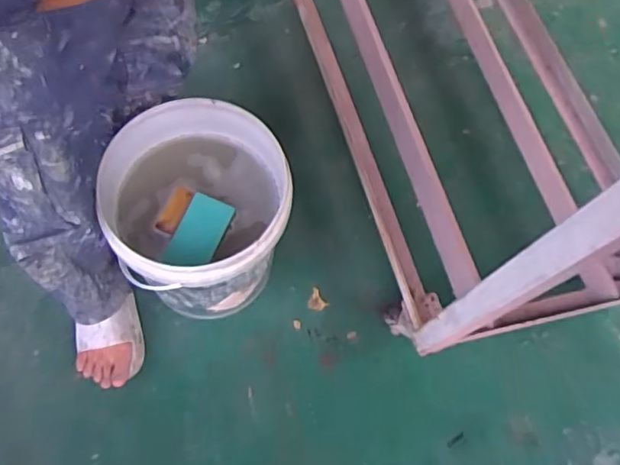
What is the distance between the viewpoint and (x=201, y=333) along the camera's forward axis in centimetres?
107.5

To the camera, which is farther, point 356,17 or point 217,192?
point 356,17

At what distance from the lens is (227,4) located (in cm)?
136.0

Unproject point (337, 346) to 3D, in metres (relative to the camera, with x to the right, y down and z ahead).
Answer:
(0.047, 0.211, 1.102)

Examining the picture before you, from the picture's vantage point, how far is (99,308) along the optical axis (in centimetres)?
93.7

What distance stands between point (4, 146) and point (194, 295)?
41.9 cm

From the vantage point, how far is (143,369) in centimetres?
103.4

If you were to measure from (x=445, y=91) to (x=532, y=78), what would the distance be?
182 mm

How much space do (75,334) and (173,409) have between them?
0.221 meters

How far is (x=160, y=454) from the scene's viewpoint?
98.6 centimetres

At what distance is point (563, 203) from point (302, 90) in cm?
60.2

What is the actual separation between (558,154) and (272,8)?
0.741 meters

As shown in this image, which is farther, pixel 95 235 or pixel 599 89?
pixel 599 89

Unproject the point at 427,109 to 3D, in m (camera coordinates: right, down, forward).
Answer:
(0.260, -0.282, 1.325)

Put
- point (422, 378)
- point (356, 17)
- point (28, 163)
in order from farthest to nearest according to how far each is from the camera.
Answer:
1. point (356, 17)
2. point (422, 378)
3. point (28, 163)

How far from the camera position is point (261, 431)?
40.27 inches

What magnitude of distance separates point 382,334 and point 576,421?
0.364 meters

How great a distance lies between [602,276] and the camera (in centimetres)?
110.0

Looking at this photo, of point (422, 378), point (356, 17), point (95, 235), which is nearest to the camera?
point (95, 235)

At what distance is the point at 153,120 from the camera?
89.2cm

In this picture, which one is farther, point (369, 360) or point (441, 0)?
point (441, 0)

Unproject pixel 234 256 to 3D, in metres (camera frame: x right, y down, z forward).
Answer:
(-0.109, 0.033, 0.803)

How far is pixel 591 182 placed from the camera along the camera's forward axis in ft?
3.988
